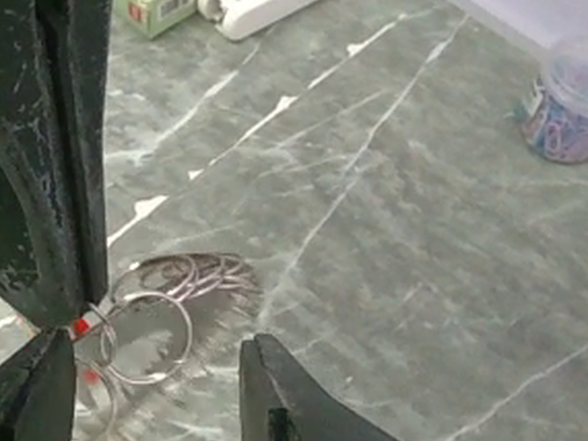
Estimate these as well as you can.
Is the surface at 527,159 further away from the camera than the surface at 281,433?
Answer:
yes
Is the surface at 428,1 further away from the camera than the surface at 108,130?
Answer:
yes
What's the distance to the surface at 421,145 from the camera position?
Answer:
around 52.6 cm
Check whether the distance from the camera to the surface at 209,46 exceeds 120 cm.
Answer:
no
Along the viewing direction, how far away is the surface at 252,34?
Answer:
around 55.5 cm
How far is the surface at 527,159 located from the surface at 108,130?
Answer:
around 26.3 cm
